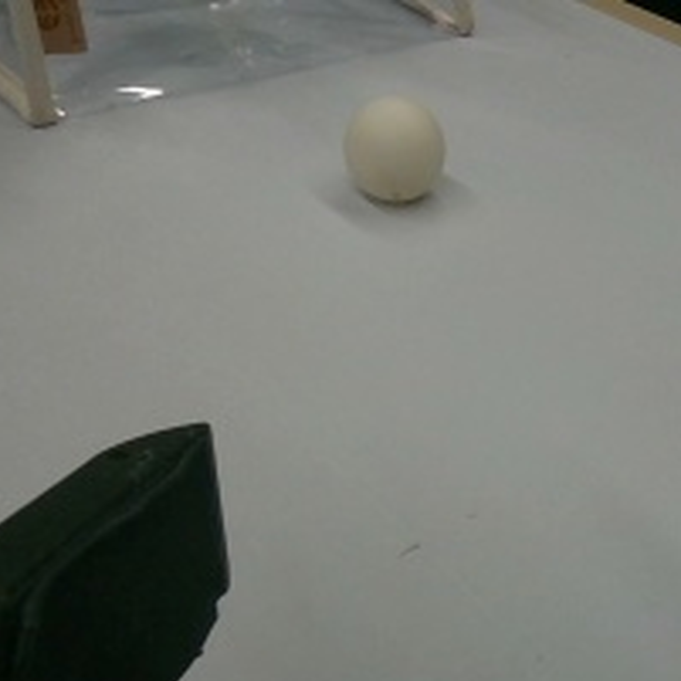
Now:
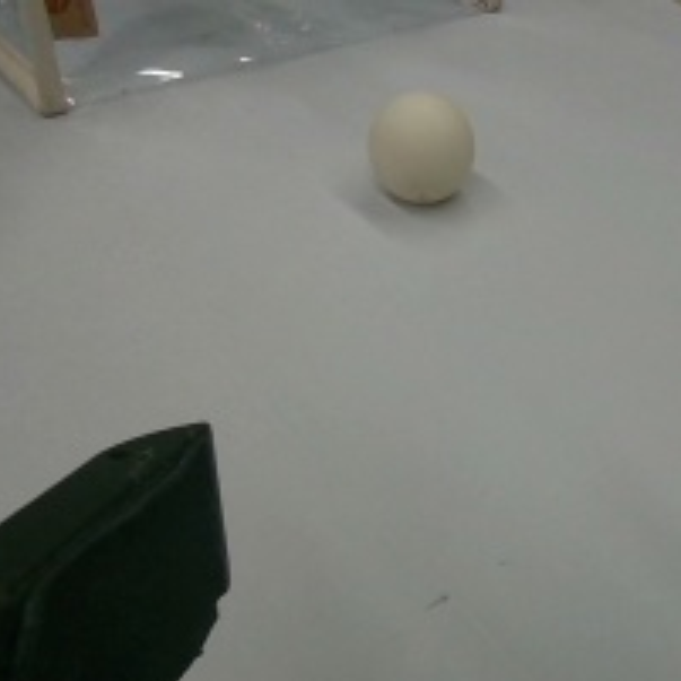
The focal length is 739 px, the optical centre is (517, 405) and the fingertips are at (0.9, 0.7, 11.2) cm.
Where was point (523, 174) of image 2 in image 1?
[495, 178]
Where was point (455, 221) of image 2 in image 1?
[431, 222]
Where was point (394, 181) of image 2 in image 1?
[370, 181]
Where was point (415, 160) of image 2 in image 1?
[389, 160]
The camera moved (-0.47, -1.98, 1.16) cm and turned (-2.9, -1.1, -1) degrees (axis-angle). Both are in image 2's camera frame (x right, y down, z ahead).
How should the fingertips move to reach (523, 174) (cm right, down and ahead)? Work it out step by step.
In image 1: (495, 178)
Lens distortion: small
Without the rotation = (495, 178) rotated by (2.9, 1.1, 1) degrees = (513, 136)
Disparity in y = 136 - 174 = -38 px
Pixels from centre = 136 - 405 = -269 px
Depth = (focal length × move down - pixels from centre × move ahead) / disparity = (739 × (-1.98) - (-269) × 1.16) / (-38) = (-1463.22 - (-312.04)) / (-38) = -1151.18 / (-38) = 30.3 cm
Right of the camera = (x - centre x) × depth / focal length = (523 - 517) × 30.3 / 739 = 0.2 cm
Down from the camera = (y - centre y) × depth / focal length = (174 - 405) × 30.3 / 739 = -9.5 cm
Offset = (right, down, depth) - fingertips = (0.2, -9.5, 30.3) - (0.9, 0.7, 11.2) = (-0.7, -10.2, 19.1) cm
Would closing now pinch that exact spot? no
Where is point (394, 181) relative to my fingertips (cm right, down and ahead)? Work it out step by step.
In image 1: (370, 181)
Lens distortion: small
Without the rotation = (370, 181) rotated by (2.9, 1.1, 1) degrees = (387, 138)
Disparity in y = 138 - 181 = -43 px
Pixels from centre = 138 - 405 = -267 px
Depth = (focal length × move down - pixels from centre × move ahead) / disparity = (739 × (-1.98) - (-267) × 1.16) / (-43) = (-1463.22 - (-309.72)) / (-43) = -1153.5 / (-43) = 26.8 cm
Right of the camera = (x - centre x) × depth / focal length = (394 - 517) × 26.8 / 739 = -4.5 cm
Down from the camera = (y - centre y) × depth / focal length = (181 - 405) × 26.8 / 739 = -8.1 cm
Offset = (right, down, depth) - fingertips = (-4.5, -8.1, 26.8) - (0.9, 0.7, 11.2) = (-5.4, -8.8, 15.6) cm
Would closing now pinch that exact spot? no
